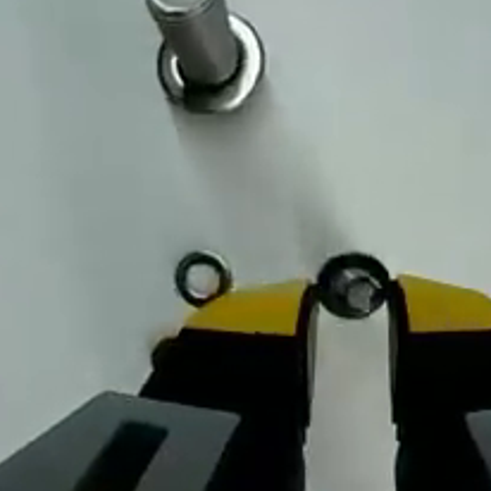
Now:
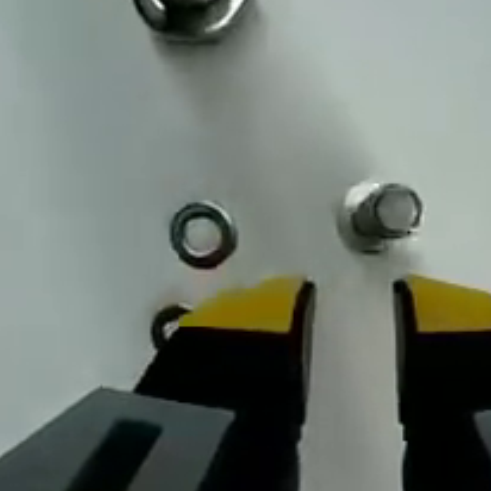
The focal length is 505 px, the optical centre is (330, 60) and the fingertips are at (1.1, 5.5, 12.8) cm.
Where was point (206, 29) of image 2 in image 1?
[219, 107]
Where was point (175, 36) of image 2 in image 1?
[190, 109]
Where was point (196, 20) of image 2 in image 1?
[210, 98]
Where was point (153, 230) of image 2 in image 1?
[156, 271]
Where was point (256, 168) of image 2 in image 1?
[254, 228]
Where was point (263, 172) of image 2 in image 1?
[260, 232]
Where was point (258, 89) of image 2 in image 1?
[262, 161]
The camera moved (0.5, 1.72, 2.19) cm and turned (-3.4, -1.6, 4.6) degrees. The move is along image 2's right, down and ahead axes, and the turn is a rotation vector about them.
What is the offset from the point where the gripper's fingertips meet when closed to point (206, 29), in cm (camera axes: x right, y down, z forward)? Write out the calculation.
Same point in image 1: (219, 107)
Lens distortion: small
With the camera's turn undone = (219, 107) rotated by (3.4, 1.6, -4.6) degrees = (237, 85)
Disparity in y = 85 - 29 = 56 px
Pixels from centre = 85 - 60 = 25 px
Depth = (focal length * move down - pixels from centre * move ahead) / disparity = (505 * 1.72 - 25 * 2.19) / 56 = (868.6 - 54.75) / 56 = 813.85 / 56 = 14.5 cm
Right of the camera = (x - centre x) * depth / focal length = (206 - 330) * 14.5 / 505 = -3.6 cm
Down from the camera = (y - centre y) * depth / focal length = (29 - 60) * 14.5 / 505 = -0.9 cm
From the fingertips = (right, down, depth) - fingertips = (-3.6, -0.9, 14.5) - (1.1, 5.5, 12.8) = (-4.7, -6.4, 1.7) cm
Between the fingers? no
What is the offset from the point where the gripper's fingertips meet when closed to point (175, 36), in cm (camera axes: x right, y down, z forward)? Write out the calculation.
Same point in image 1: (190, 109)
Lens distortion: small
With the camera's turn undone = (190, 109) rotated by (3.4, 1.6, -4.6) degrees = (209, 89)
Disparity in y = 89 - 36 = 53 px
Pixels from centre = 89 - 60 = 29 px
Depth = (focal length * move down - pixels from centre * move ahead) / disparity = (505 * 1.72 - 29 * 2.19) / 53 = (868.6 - 63.51) / 53 = 805.09 / 53 = 15.2 cm
Right of the camera = (x - centre x) * depth / focal length = (175 - 330) * 15.2 / 505 = -4.7 cm
Down from the camera = (y - centre y) * depth / focal length = (36 - 60) * 15.2 / 505 = -0.7 cm
From the fingertips = (right, down, depth) - fingertips = (-4.7, -0.7, 15.2) - (1.1, 5.5, 12.8) = (-5.8, -6.2, 2.4) cm
Between the fingers? no
